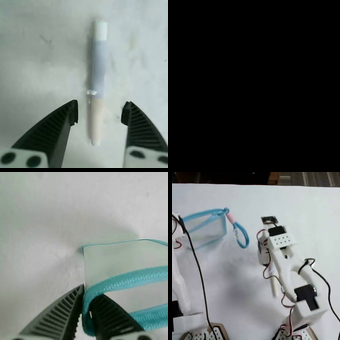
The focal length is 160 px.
Prompt: please estimate depth for point (90, 194)
[inches] Number only.
Response: 12

Prompt: Check whether the distance from the camera to point (42, 232) is below 20 inches. Yes or no?
Response: Yes.

Prompt: how far between point (126, 188) and point (42, 232)
[inches] Number only.
Response: 7

